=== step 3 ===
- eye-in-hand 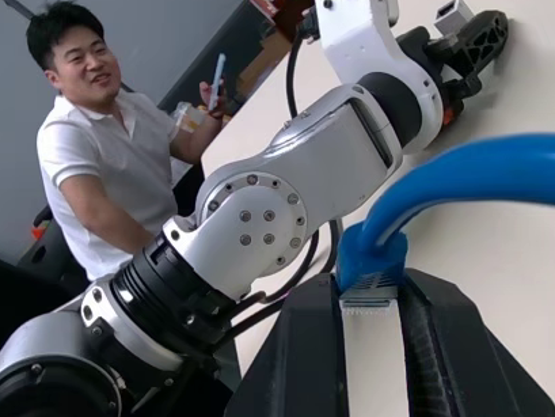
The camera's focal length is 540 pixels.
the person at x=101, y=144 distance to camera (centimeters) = 110.8
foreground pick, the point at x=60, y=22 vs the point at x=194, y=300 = point at x=194, y=300
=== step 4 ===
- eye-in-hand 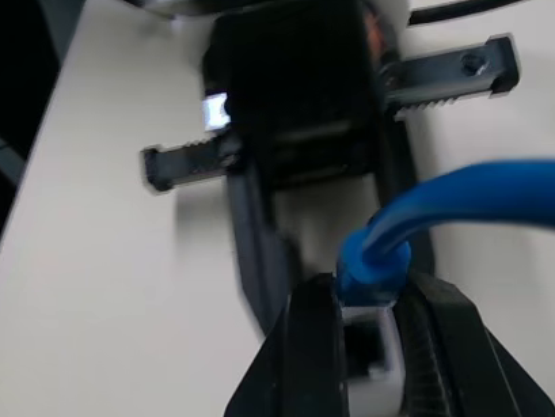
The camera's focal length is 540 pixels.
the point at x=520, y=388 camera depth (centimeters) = 6.3
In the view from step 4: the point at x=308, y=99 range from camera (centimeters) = 12.4
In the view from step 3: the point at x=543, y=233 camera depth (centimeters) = 24.1
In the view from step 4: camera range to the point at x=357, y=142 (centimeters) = 14.2
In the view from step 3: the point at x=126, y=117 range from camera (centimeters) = 118.0
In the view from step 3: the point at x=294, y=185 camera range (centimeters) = 26.4
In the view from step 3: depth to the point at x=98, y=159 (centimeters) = 110.1
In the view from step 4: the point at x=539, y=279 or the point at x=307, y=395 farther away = point at x=539, y=279
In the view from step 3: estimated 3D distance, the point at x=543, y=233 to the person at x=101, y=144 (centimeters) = 99.9
